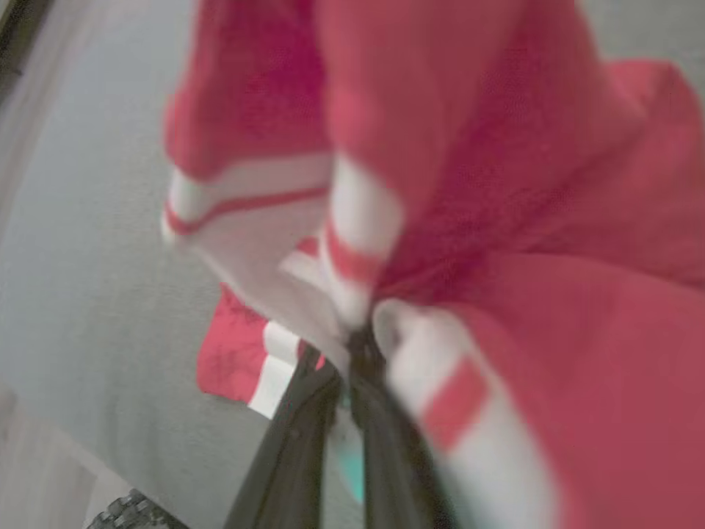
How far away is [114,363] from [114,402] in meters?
0.034

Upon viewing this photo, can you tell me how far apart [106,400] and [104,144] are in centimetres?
25.9

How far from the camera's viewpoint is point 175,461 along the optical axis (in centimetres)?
25.6

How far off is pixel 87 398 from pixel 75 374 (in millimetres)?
30

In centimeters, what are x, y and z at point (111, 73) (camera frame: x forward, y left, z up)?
(41.9, 27.9, 22.2)

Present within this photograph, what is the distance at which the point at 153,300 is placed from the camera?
28.3 centimetres

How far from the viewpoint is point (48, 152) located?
1.456ft

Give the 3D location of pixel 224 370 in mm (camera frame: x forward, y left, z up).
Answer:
(224, 82, -68)

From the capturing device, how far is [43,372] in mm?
349

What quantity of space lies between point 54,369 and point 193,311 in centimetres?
20.8

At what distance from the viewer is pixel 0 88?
1.505 metres

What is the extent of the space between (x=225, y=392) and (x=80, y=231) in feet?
0.844

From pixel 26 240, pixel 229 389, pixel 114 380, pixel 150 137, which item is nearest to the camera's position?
pixel 229 389

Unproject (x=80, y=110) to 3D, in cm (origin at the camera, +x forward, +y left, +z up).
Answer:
(42.9, 32.6, 18.5)

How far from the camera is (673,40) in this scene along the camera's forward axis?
183 mm

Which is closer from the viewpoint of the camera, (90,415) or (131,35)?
(90,415)

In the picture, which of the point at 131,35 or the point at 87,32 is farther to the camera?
the point at 87,32

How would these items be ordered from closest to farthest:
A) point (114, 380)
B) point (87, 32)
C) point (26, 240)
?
point (114, 380) → point (26, 240) → point (87, 32)

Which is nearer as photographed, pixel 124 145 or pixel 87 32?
pixel 124 145

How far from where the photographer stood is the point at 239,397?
219mm

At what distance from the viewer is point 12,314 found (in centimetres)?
39.3

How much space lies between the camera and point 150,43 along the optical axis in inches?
15.69

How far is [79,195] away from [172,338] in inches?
8.82
